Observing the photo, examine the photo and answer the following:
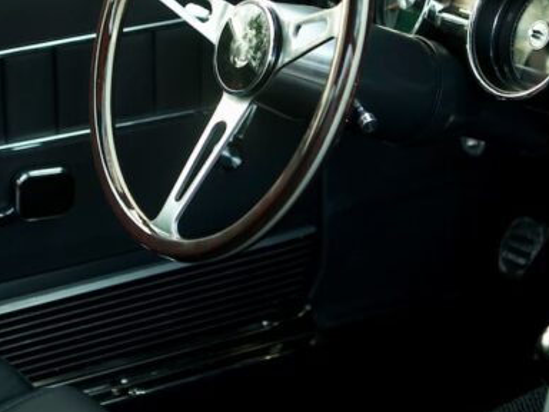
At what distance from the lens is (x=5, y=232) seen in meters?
2.19

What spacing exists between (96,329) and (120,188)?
54 cm

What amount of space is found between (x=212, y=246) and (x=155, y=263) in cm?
74

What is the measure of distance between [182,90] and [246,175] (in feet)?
0.70

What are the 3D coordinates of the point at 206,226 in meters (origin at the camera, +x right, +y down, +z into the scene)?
(-0.12, 0.04, 2.42)

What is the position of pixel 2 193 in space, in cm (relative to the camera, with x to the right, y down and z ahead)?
(-45, -2, 218)

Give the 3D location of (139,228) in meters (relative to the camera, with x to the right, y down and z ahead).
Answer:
(-0.18, 0.03, 1.73)

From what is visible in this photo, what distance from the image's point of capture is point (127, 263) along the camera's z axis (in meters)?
2.29

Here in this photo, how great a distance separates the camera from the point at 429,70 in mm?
1923

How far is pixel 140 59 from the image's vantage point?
225 centimetres

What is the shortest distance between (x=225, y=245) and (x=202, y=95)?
0.82m

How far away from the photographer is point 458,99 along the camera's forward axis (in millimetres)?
1963

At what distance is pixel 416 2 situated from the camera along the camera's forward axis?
212 cm

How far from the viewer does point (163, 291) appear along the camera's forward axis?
7.62 ft

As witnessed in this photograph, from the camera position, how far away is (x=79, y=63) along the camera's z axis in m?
2.20

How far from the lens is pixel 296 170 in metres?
1.48
